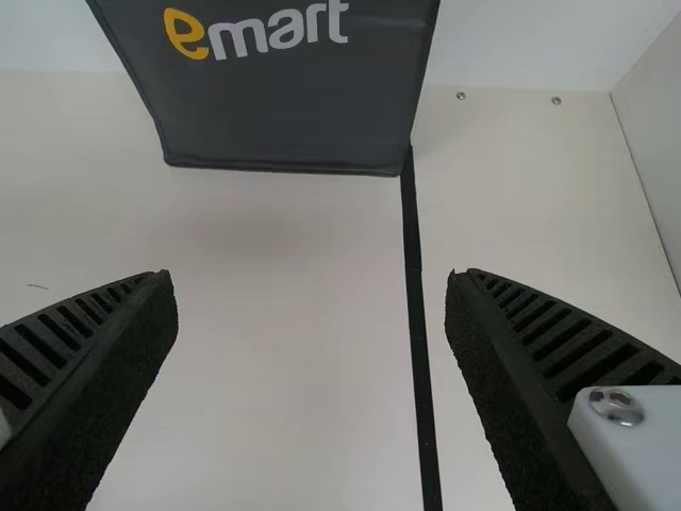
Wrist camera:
how far is it the surface at 158,32 to the surface at 400,462
Give it in millimeters. Format: JSON
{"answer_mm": 440}
If I'm looking through this camera, how far away is the surface at 129,60? Give it in millimeters. Format: JSON
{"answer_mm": 378}
Let me know the depth of the surface at 400,462. Give it in millimeters. Format: JSON
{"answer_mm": 392}
